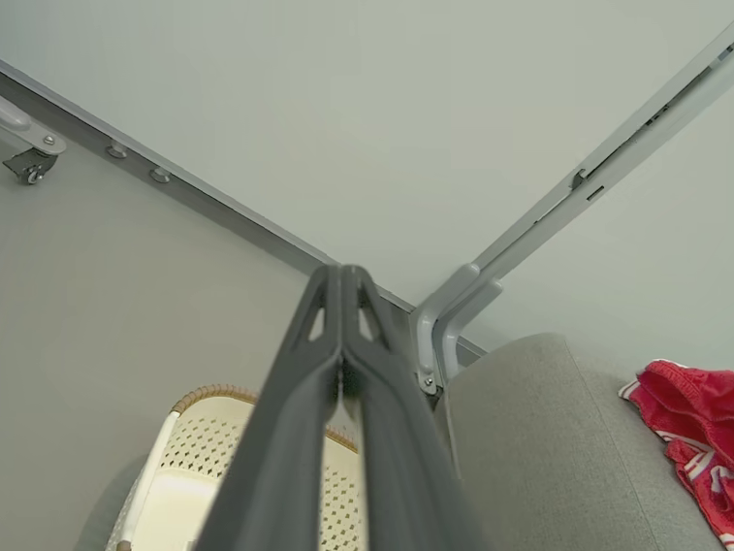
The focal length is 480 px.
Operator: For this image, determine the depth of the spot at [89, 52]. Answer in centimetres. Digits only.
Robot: 68.1
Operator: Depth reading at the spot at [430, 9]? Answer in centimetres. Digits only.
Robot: 67.3
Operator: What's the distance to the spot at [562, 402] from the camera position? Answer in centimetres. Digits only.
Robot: 64.1
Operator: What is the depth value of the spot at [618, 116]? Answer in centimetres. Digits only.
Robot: 78.5
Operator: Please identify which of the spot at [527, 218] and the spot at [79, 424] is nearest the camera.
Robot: spot at [79, 424]
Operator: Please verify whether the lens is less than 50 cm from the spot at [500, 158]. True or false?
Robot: False.
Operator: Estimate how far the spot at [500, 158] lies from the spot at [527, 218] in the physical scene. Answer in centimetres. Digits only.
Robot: 13.9
